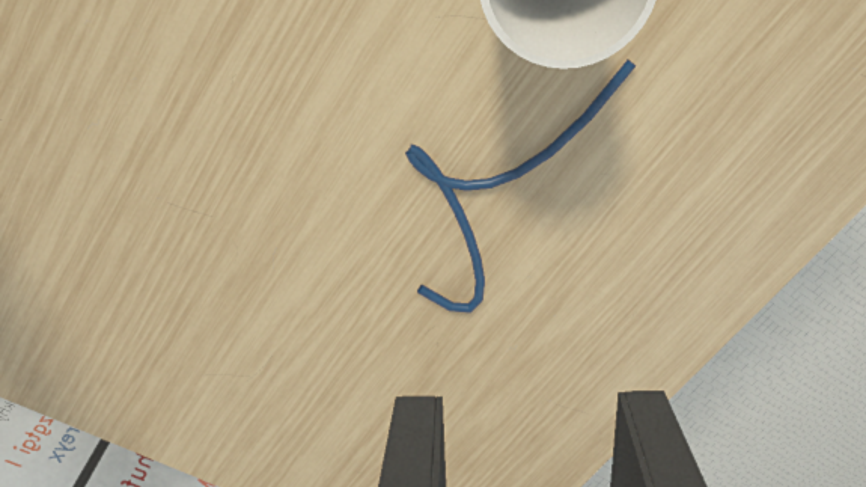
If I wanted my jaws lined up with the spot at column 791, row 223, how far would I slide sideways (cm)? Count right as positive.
18
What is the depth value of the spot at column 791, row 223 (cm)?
41
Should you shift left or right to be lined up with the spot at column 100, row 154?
left
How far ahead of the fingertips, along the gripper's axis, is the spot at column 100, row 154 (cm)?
25
